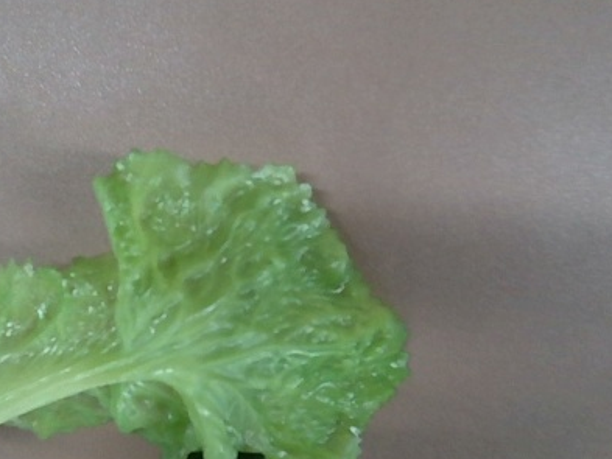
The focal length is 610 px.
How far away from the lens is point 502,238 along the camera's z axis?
0.194m

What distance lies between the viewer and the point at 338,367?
0.161m

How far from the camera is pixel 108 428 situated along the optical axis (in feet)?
0.626

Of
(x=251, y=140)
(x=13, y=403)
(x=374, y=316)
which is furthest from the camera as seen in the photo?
(x=251, y=140)

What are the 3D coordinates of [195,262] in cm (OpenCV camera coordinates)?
(-2.8, 0.8, 15.2)

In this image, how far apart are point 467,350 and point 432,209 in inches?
1.89

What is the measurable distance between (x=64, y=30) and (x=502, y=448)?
0.192m

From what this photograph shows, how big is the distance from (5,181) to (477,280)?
0.493ft

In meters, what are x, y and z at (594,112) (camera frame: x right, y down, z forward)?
(0.087, -0.035, 0.192)

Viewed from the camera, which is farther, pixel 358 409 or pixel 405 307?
pixel 405 307

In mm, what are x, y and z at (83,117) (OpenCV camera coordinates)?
(-67, -34, 180)

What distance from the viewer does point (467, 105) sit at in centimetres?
18.9

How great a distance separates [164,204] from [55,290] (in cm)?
3.5

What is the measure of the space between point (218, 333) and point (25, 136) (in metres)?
0.089

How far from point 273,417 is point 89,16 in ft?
0.414

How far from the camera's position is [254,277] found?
0.507 feet

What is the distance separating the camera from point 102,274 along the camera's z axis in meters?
0.152

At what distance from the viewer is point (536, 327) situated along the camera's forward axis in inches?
7.80

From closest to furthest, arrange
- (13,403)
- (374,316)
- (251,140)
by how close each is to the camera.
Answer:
(13,403), (374,316), (251,140)

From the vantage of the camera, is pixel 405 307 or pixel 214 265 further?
pixel 405 307

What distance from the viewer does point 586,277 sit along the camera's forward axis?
0.649 feet

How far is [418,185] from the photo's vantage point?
190 millimetres

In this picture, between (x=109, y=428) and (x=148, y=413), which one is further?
(x=109, y=428)
